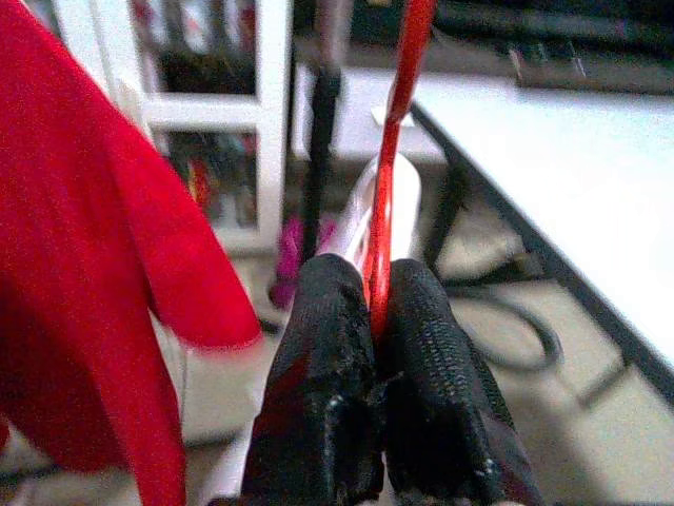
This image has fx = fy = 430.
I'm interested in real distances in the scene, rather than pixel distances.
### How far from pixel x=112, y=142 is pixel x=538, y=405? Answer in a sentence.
Measured point to point, pixel x=538, y=405 and pixel x=112, y=142 are 951 mm apart.

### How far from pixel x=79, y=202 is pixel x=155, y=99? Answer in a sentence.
Measured point to point, pixel x=155, y=99 and pixel x=79, y=202 are 726 mm apart.

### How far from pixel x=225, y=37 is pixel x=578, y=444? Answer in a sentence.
Measured point to point, pixel x=578, y=444 and pixel x=225, y=37 are 1083 mm apart.

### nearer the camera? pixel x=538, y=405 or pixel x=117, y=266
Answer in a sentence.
Between pixel x=538, y=405 and pixel x=117, y=266, the one more in the foreground is pixel x=117, y=266.

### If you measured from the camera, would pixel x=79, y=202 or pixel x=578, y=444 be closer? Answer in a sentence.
In the comparison between pixel x=79, y=202 and pixel x=578, y=444, the closer to the camera is pixel x=79, y=202.

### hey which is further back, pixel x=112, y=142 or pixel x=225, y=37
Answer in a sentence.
Between pixel x=112, y=142 and pixel x=225, y=37, the object deeper in the scene is pixel x=225, y=37.

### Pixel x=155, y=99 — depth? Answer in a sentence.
As far as I can tell, pixel x=155, y=99 is 879 mm from the camera.

